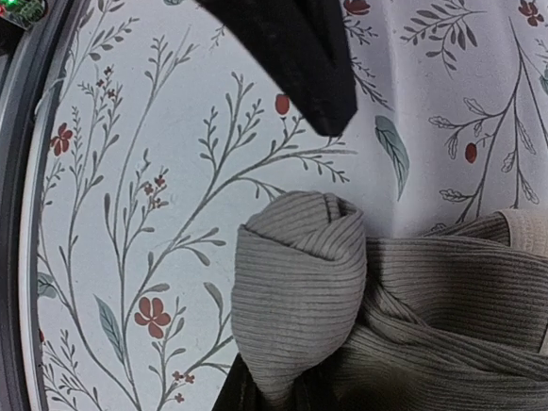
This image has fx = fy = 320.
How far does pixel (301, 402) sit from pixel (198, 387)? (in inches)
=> 2.5 in
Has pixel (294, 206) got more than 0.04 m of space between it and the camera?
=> yes
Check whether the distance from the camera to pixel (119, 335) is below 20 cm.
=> yes
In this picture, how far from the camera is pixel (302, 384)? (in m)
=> 0.072 m
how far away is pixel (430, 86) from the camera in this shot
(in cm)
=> 11.4 cm
